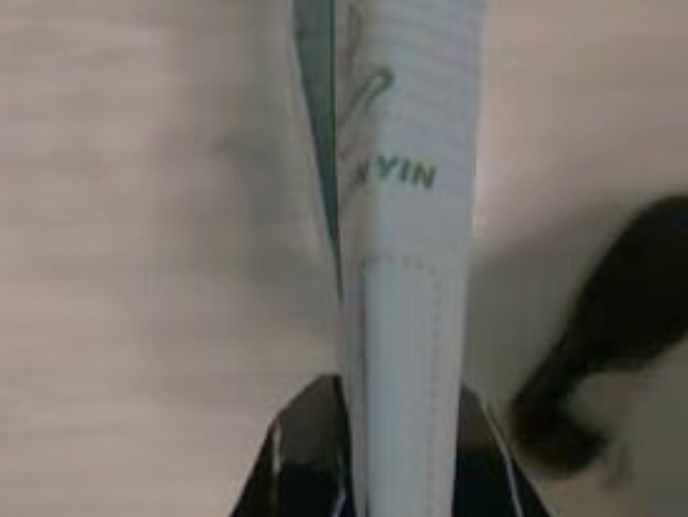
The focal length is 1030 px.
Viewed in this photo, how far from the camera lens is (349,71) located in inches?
3.10

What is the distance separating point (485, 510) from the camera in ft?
0.242

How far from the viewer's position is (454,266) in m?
0.074

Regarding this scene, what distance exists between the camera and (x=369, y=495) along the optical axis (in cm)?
7.1

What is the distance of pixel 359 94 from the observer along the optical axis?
7.7 centimetres
